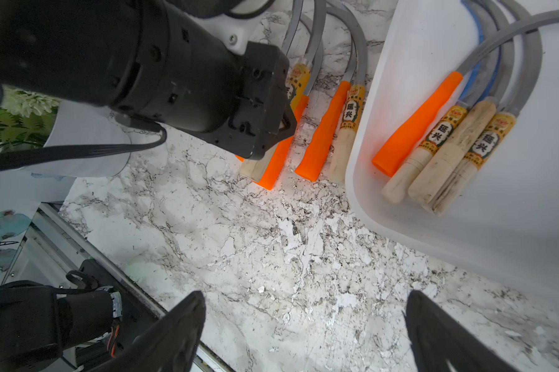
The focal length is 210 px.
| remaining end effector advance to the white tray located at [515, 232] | 115 mm. |
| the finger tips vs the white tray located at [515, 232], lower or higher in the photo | Lower. |
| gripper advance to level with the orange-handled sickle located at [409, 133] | 199 mm. |
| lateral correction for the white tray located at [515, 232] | Right. |
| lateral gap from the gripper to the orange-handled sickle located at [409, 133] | 135 mm right. |
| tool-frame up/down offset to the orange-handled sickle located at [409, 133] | 24 mm up. |
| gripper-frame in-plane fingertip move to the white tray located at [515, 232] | 225 mm right, 51 mm down. |
